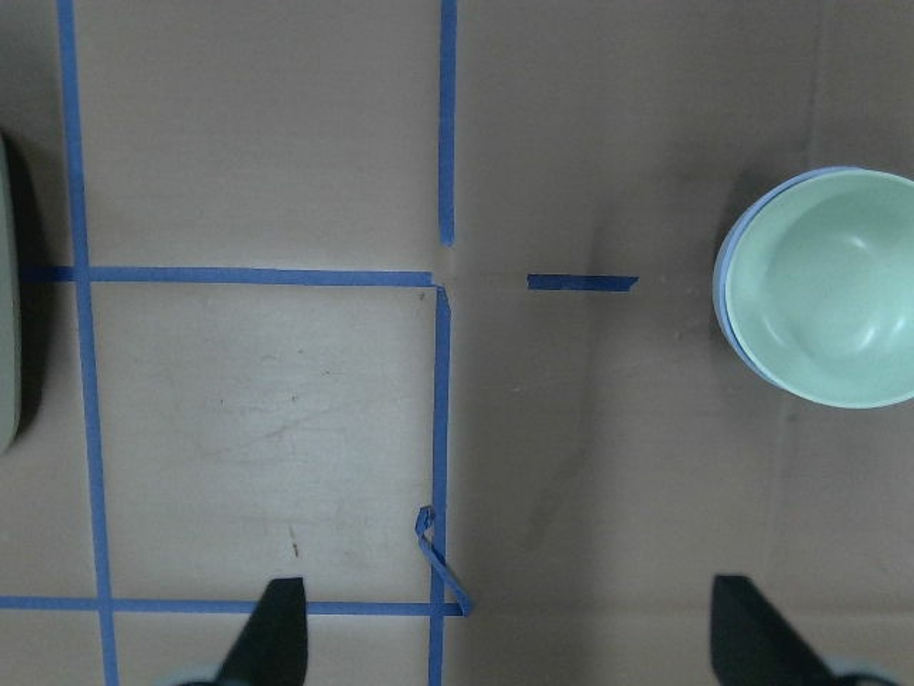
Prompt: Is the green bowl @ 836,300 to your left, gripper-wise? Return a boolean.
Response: False

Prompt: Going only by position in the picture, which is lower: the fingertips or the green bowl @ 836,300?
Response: The fingertips

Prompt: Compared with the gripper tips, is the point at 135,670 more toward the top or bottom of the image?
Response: Bottom

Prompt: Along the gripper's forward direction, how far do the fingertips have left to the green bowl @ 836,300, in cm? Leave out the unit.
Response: 28.5

